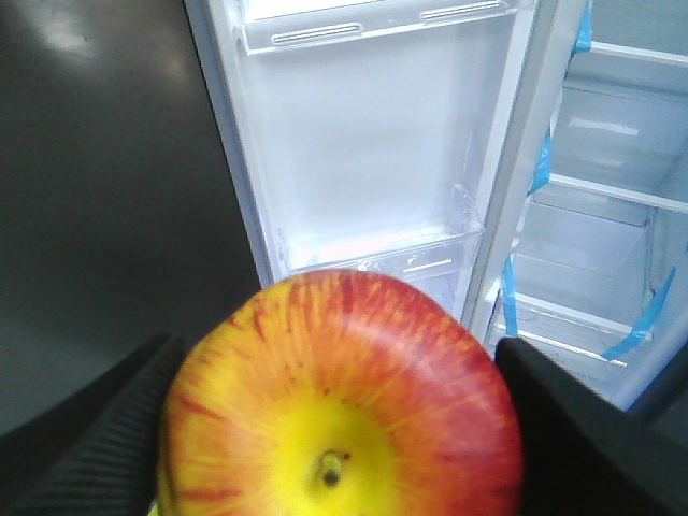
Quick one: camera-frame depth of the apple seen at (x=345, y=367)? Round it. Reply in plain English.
The apple seen at (x=345, y=367) appears at a camera distance of 0.09 m.
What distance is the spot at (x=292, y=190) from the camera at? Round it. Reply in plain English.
In this image, the depth of the spot at (x=292, y=190) is roughly 0.68 m.
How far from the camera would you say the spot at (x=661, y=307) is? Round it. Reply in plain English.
The spot at (x=661, y=307) has a depth from the camera of 1.03 m.
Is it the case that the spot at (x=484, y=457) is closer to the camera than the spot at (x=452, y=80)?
Yes.
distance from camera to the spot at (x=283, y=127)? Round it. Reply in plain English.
Relative to the camera, the spot at (x=283, y=127) sits at a depth of 0.60 m.
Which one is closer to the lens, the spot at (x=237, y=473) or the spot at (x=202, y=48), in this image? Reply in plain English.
Looking at the spot at (x=237, y=473) and the spot at (x=202, y=48), what sits nearer the lens is the spot at (x=237, y=473).
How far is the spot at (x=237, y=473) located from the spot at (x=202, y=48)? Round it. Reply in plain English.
The distance of the spot at (x=237, y=473) from the spot at (x=202, y=48) is about 0.49 m.
